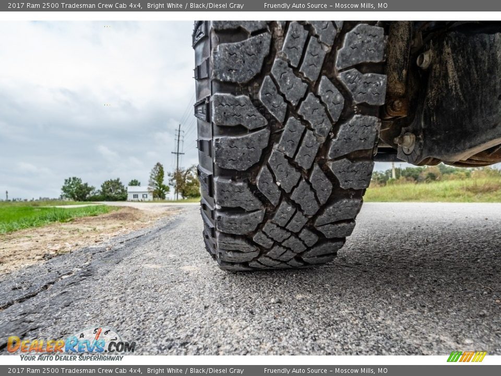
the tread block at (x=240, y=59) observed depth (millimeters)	439
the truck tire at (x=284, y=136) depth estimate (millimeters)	452
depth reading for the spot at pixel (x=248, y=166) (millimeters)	463
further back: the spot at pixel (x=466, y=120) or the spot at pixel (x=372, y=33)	spot at pixel (x=466, y=120)
